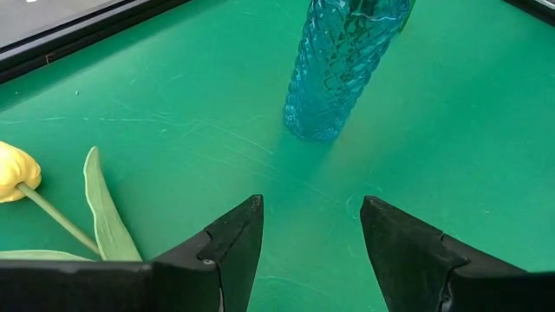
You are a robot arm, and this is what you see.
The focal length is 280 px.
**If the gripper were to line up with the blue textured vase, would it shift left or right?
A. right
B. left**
A. right

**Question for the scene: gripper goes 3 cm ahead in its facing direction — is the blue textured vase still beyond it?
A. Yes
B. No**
A. Yes

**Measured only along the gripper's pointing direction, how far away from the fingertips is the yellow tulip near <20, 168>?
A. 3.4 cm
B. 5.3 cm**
B. 5.3 cm

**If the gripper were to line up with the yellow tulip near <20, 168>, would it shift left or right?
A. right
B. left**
B. left

